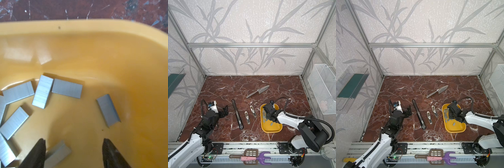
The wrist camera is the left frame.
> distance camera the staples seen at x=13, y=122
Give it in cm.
Approximately 10.2cm.
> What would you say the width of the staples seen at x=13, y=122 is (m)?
Approximately 0.012m.
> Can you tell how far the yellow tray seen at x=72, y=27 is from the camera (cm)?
Approximately 5.1cm.
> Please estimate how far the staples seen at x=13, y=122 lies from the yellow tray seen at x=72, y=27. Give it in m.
Approximately 0.094m.
